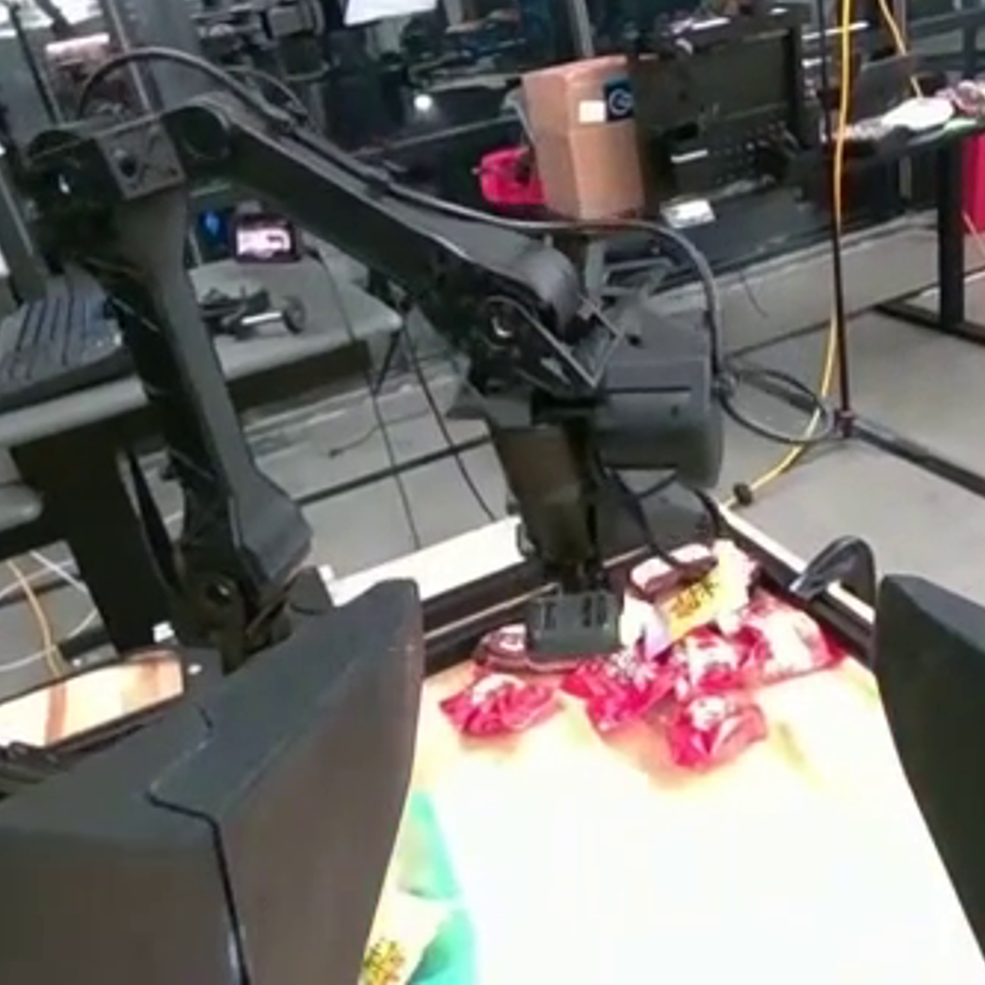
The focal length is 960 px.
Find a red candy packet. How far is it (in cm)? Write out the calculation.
Position in the image: (504, 705)
Edges: (442, 703), (557, 703)
Span in the image = 557 - 442 = 115 px
Actual span: about 8.0 cm
Distance = focal length * actual span / span in the image = 960 * 8.0 / 115 = 66.8 cm
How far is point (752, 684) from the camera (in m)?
0.644
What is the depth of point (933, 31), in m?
4.374
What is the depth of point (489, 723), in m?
0.643
